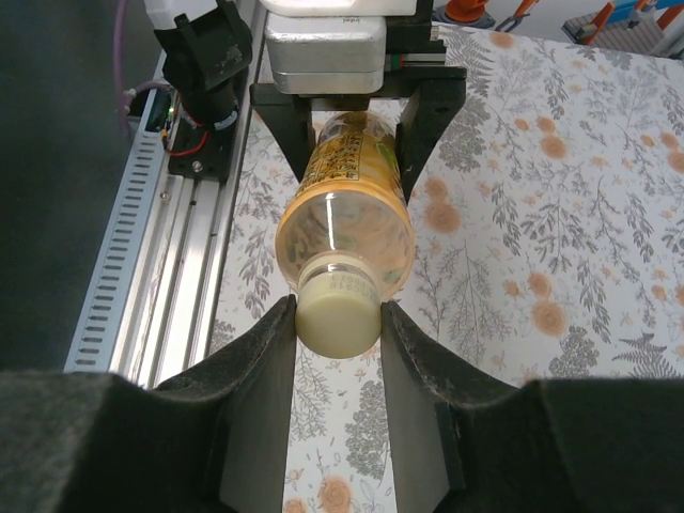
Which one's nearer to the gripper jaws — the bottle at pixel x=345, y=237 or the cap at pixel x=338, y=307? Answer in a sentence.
When the bottle at pixel x=345, y=237 and the cap at pixel x=338, y=307 are compared by distance to the fingertips, the closer is the cap.
